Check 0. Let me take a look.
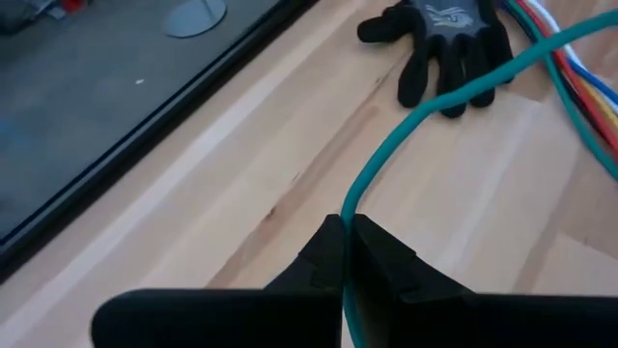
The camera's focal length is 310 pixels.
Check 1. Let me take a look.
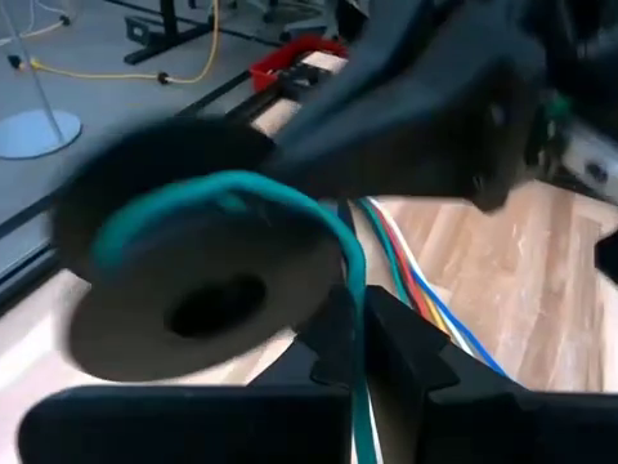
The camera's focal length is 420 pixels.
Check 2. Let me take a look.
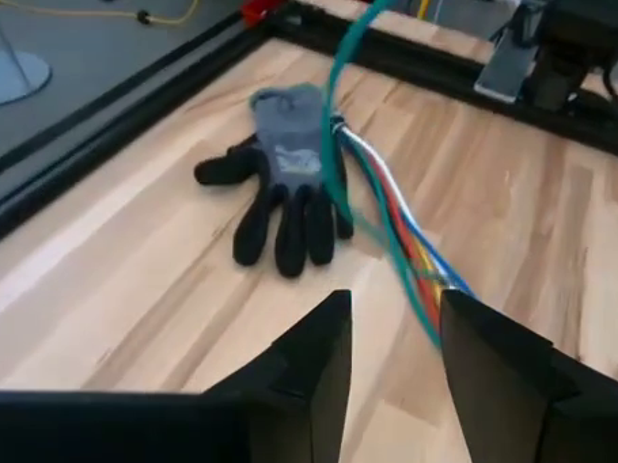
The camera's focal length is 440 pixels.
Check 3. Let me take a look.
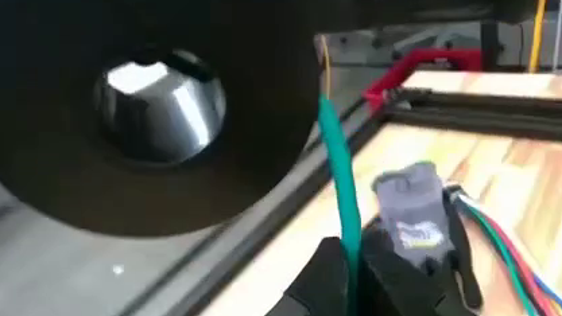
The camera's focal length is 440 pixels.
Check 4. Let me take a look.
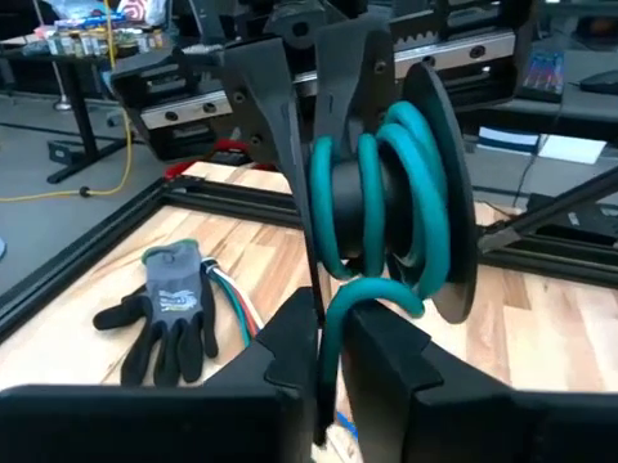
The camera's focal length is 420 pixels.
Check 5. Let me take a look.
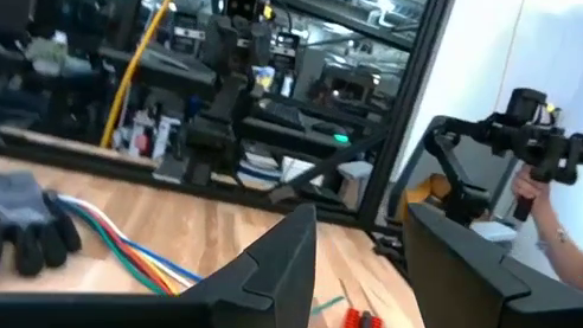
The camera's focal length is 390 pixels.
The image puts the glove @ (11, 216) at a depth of 47.8 centimetres.
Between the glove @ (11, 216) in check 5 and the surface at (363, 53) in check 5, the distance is 375.0 centimetres.
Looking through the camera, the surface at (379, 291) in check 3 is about 7.3 centimetres away.
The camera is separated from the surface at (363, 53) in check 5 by 386.7 centimetres.
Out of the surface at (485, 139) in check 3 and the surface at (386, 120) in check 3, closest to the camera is the surface at (485, 139) in check 3.
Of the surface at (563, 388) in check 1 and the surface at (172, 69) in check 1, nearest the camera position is the surface at (563, 388) in check 1.
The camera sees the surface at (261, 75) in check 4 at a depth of 17.1 centimetres.
